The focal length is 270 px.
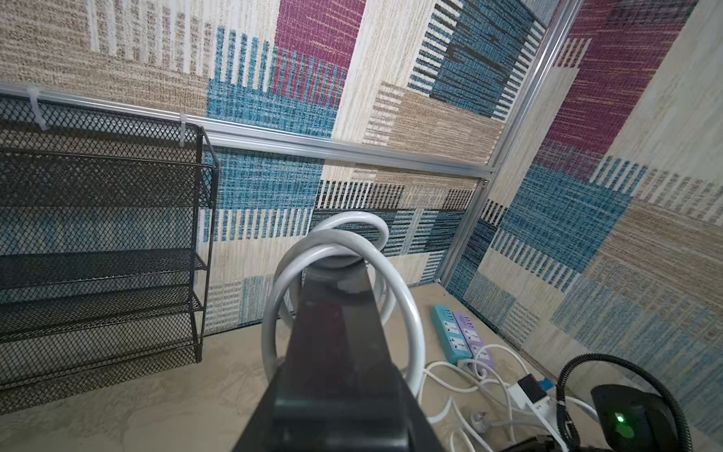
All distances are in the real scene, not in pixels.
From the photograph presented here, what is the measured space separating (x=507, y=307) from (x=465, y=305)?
0.130 meters

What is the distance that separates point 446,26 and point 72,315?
742mm

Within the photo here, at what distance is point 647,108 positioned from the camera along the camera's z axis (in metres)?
0.605

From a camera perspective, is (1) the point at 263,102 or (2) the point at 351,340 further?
(1) the point at 263,102

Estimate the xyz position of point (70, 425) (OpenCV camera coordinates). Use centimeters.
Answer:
(-39.0, 25.1, 33.8)

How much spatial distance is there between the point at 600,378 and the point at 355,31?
34.13 inches

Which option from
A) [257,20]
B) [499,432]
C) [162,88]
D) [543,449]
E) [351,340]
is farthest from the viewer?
[499,432]

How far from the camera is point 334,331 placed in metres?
0.087

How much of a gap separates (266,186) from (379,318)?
0.408 meters

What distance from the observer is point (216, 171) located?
32.7 centimetres

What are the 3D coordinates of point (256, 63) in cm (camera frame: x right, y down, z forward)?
(-14.1, -20.3, 35.1)

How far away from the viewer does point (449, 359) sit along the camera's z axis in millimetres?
665

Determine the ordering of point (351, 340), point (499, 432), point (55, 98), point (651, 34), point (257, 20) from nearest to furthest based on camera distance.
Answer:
point (351, 340) → point (55, 98) → point (257, 20) → point (499, 432) → point (651, 34)

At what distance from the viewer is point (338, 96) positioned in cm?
45.1

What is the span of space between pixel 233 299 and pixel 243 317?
0.180 ft

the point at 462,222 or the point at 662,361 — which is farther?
the point at 462,222

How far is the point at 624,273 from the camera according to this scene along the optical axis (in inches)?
25.44

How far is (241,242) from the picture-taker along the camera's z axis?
47.4cm

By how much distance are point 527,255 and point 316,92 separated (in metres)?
0.693

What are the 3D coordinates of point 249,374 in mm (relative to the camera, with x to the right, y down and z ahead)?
(-202, 247, 477)

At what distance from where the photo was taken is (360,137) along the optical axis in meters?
0.520

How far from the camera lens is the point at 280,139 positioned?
0.406m
